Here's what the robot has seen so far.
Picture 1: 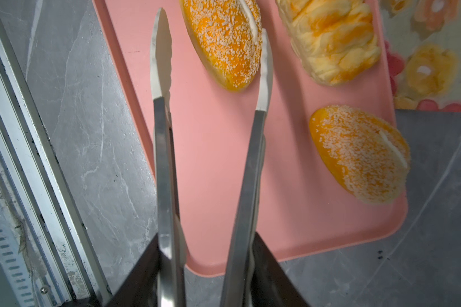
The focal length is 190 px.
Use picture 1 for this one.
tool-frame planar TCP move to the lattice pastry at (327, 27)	107 mm right; 91 mm up.
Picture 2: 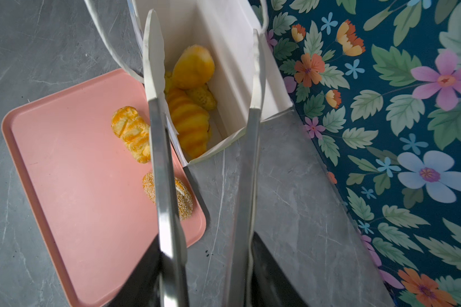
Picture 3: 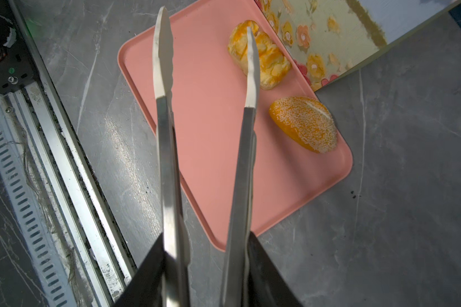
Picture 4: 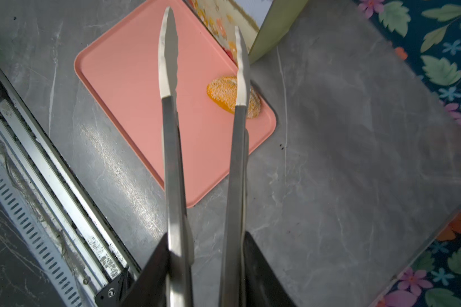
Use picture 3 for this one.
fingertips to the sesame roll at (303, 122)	244 mm.
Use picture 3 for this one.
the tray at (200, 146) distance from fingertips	235 mm.
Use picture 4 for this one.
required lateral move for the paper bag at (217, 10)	Right.
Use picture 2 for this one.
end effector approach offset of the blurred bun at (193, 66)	244 mm.
